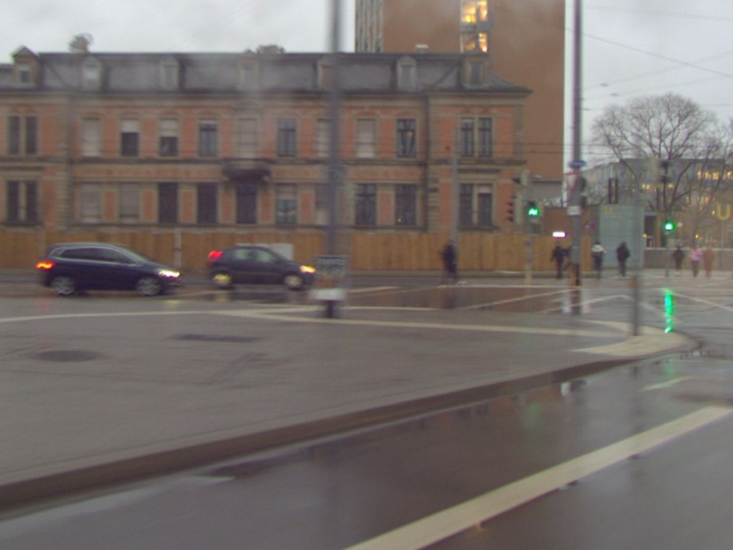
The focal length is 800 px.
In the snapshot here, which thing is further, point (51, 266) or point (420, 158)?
point (420, 158)

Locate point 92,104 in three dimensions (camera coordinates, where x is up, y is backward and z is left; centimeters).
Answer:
(1075, -5006, 1798)

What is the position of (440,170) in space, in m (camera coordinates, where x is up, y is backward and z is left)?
(6.41, -51.47, -4.58)

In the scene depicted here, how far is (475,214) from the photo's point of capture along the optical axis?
171 ft

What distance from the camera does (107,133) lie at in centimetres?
5026

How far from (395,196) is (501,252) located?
842cm

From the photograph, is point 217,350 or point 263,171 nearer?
point 217,350

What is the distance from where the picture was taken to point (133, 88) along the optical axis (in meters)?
50.1

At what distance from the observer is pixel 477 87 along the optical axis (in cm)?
5108

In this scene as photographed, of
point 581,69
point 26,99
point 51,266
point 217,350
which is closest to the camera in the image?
point 217,350

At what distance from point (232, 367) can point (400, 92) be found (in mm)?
44422

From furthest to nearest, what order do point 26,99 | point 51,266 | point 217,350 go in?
point 26,99, point 51,266, point 217,350

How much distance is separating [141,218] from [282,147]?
40.1ft

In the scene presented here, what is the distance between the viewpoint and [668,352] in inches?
506

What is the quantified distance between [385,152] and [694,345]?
39.4 metres

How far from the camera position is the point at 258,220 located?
169 feet

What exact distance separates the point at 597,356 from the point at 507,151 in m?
41.9

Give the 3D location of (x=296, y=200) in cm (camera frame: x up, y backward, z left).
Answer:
(470, -5189, 460)

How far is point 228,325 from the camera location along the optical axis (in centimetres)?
1357

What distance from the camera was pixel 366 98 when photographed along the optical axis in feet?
170

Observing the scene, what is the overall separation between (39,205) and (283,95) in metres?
17.4

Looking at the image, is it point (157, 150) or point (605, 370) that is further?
point (157, 150)

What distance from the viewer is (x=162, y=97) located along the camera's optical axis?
50.5 metres
